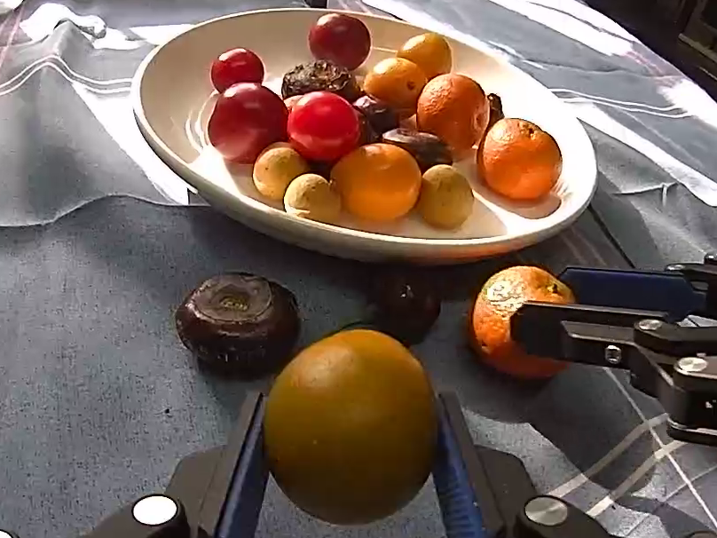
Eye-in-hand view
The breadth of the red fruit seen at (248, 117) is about four centimetres.
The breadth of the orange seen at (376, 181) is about four centimetres.
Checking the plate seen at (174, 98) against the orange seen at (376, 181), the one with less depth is the orange.
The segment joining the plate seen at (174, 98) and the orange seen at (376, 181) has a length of thirteen centimetres.
